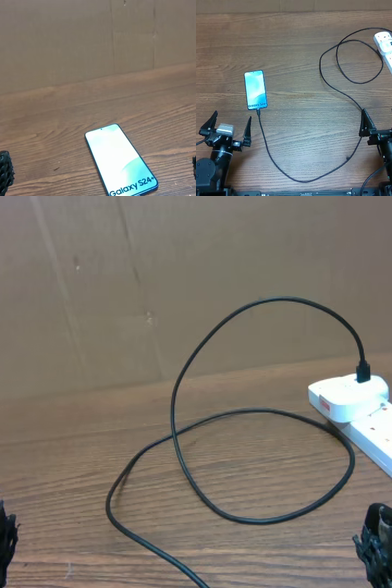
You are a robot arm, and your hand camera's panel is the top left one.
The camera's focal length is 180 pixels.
the phone at 120,159 forward offset from fingertips along the approach axis	15 cm
the phone at 120,159 horizontal side vs hand	right
